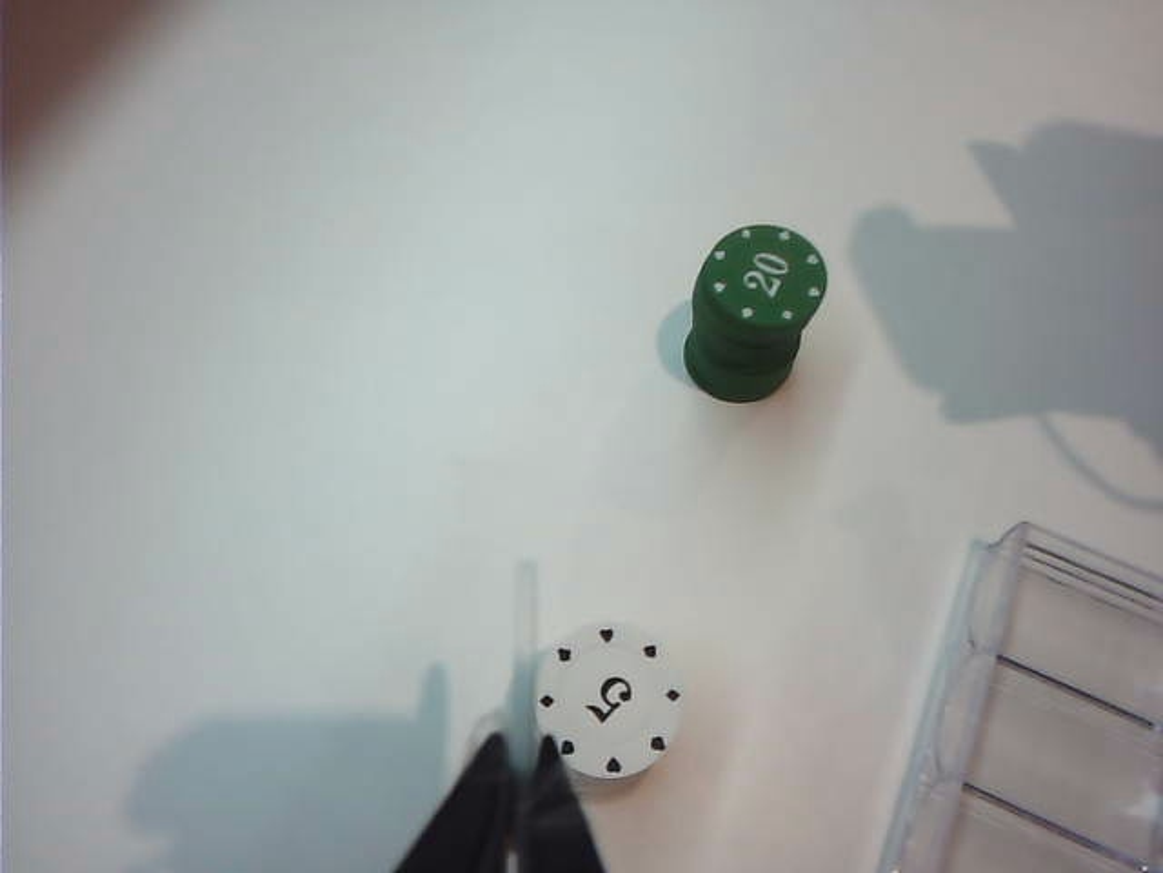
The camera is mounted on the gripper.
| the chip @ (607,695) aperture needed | 4 cm. |
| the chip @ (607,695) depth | 21 cm. |
